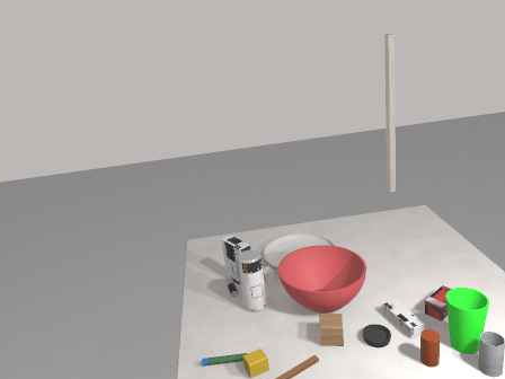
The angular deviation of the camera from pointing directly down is 68°.
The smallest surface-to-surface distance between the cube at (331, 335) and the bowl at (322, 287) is 1.8 centimetres.
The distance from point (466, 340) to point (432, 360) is 7.4 centimetres.
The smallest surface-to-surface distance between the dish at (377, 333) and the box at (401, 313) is 3.0 centimetres.
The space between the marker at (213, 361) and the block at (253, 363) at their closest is 0.7 centimetres.
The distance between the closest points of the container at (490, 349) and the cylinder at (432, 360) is 6.4 centimetres.
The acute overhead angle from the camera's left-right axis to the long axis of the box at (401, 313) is 69°.
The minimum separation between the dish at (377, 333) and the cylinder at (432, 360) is 6.1 centimetres.
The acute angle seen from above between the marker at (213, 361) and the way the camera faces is 89°.
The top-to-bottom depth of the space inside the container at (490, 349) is 6.0 centimetres.
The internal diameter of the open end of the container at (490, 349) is 3.6 centimetres.
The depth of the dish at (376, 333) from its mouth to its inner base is 1.1 centimetres.
